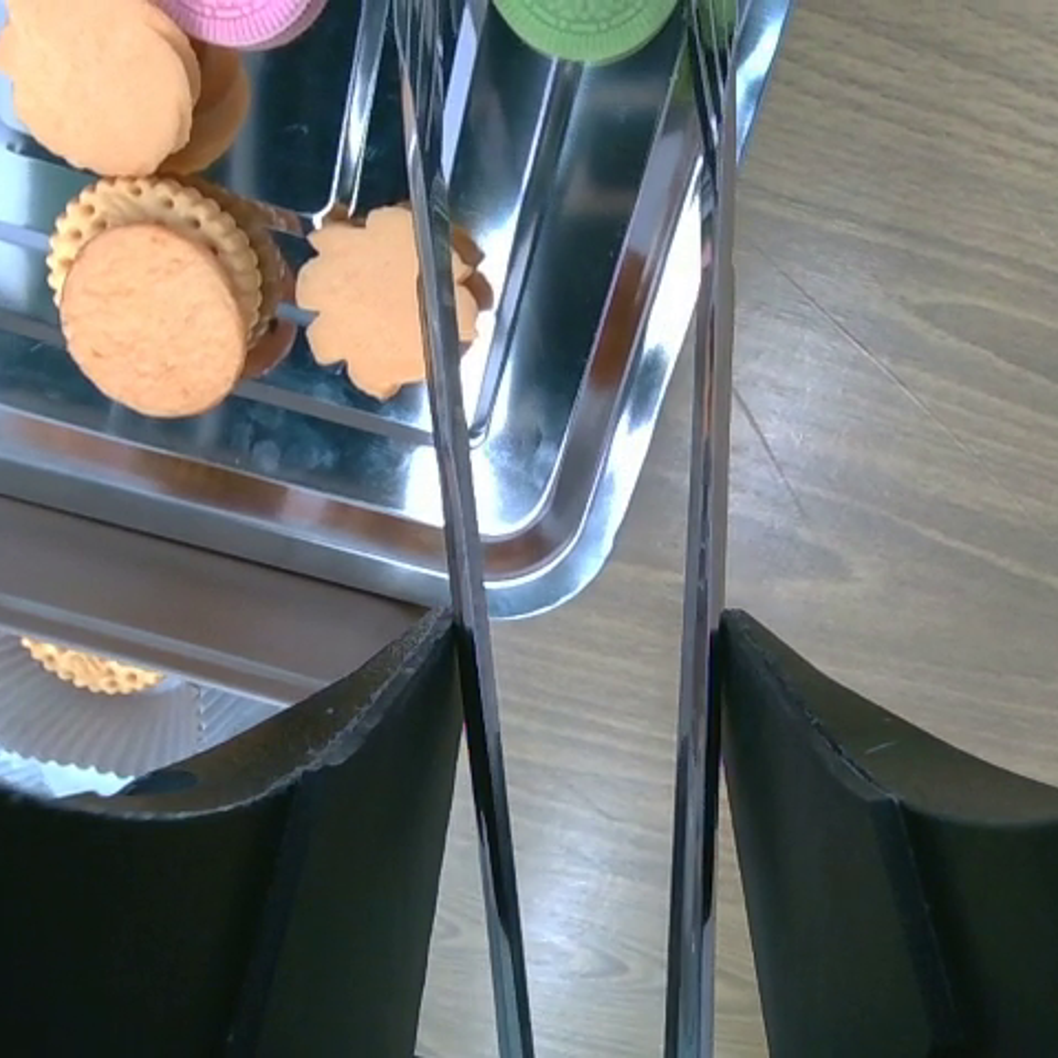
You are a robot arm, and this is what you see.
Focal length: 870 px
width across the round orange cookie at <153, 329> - 4.1 centimeters
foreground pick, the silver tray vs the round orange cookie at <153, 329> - the round orange cookie
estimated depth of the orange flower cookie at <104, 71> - 18.0 centimeters
